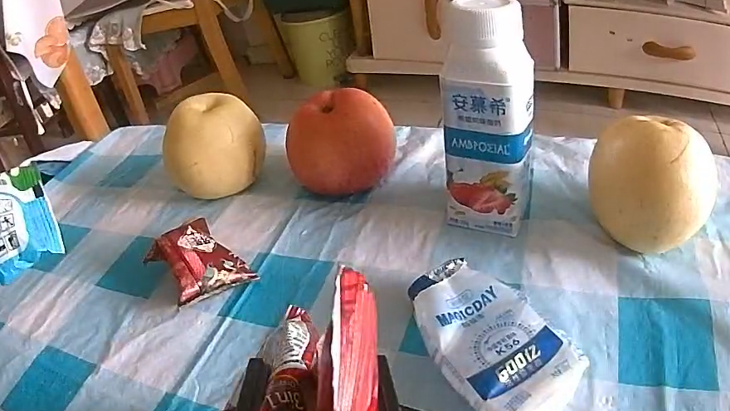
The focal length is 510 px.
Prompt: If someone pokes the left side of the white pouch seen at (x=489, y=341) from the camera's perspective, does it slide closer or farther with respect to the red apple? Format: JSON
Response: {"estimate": "farther"}

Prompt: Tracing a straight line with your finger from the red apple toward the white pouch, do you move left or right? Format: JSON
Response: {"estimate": "right"}

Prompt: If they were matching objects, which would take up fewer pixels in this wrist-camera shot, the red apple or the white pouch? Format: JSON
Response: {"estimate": "the red apple"}

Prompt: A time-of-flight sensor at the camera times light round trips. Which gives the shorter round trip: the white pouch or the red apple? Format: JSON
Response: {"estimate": "the white pouch"}

